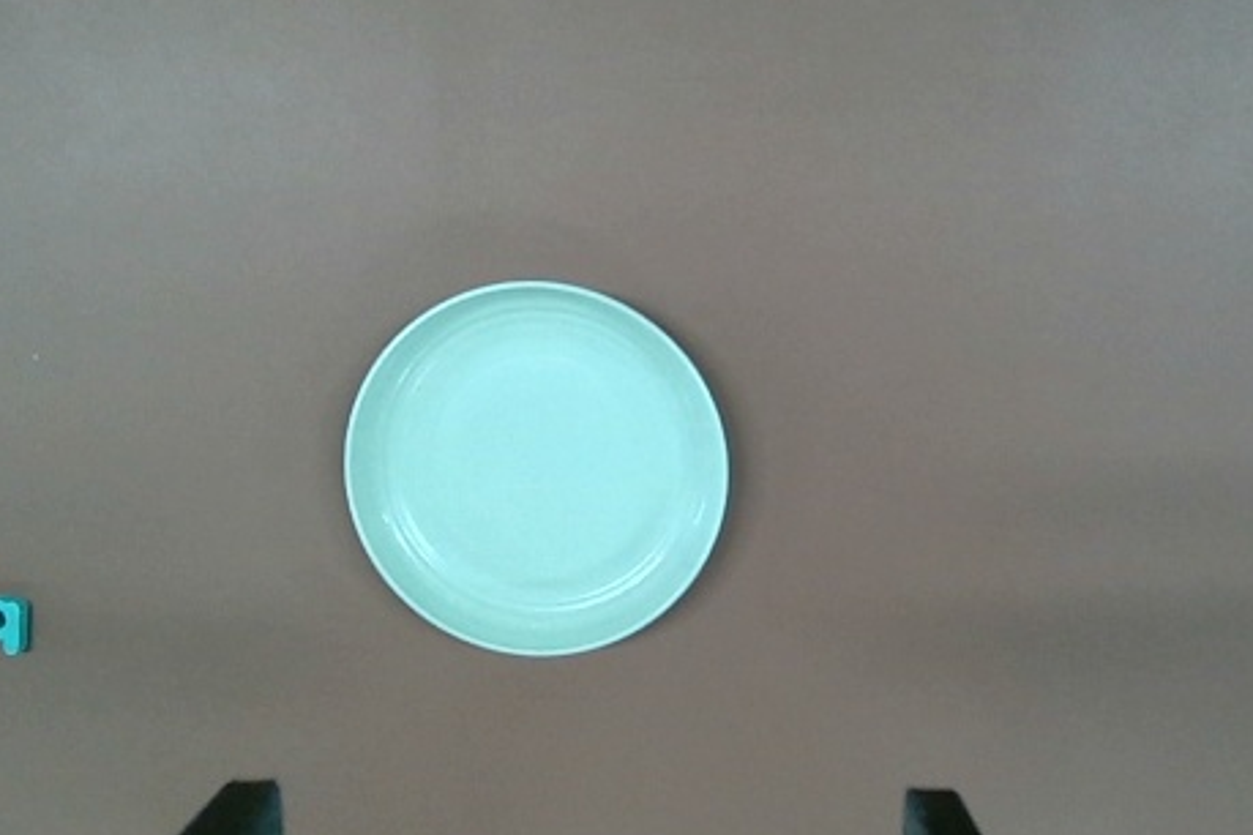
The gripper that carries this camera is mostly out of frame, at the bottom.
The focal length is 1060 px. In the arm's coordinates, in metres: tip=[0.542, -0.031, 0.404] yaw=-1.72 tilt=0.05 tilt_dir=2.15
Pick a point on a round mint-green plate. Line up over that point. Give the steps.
Round mint-green plate: at (536, 443)
Where the gripper would land: (672, 430)
Offset right in the image ~ -0.072 m
Offset up in the image ~ -0.007 m
Image right, in the arm's axes = (cos(yaw), sin(yaw)) = (cos(-1.72), sin(-1.72)) = (-0.149, -0.989)
Image up, in the arm's axes = (-sin(yaw), cos(yaw)) = (0.989, -0.149)
Move = offset right * image right + offset up * image up = -0.072 * (-0.149, -0.989) + (-0.007) * (0.989, -0.149) = (0.004, 0.072) m
Goal = tip + move = (0.542, -0.031) + (0.004, 0.072) = (0.546, 0.041) m
Distance to move = sqrt(0.004**2 + 0.072**2) = 0.072 m
Lined up before the move (within 0.02 m)? 0.072 >= 0.02, so no
